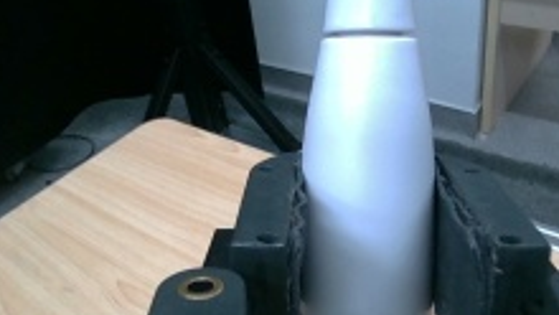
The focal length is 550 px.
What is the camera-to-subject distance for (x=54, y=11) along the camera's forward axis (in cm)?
134.1

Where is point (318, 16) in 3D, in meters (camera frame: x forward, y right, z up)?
(1.564, 0.114, 0.398)

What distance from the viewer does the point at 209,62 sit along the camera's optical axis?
1.517 meters

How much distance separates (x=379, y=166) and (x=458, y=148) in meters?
1.414

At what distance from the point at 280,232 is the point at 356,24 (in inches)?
1.46

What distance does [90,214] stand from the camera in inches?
19.33

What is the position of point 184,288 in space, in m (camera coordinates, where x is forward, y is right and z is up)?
(0.070, -0.012, -0.017)

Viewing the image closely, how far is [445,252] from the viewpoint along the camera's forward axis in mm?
90

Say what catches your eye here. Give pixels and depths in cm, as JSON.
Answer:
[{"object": "thick handle", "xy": [369, 242], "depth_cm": 9.0}]

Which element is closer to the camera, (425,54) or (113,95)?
(425,54)

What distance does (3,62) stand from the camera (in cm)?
128.8

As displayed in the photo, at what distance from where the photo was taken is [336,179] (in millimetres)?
90

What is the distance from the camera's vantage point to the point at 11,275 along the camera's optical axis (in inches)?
17.48

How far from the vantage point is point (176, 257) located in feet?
1.408

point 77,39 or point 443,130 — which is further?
point 443,130

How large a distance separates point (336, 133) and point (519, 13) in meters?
1.311

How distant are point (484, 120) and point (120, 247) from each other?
120.3 centimetres

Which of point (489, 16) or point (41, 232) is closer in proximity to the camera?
point (41, 232)
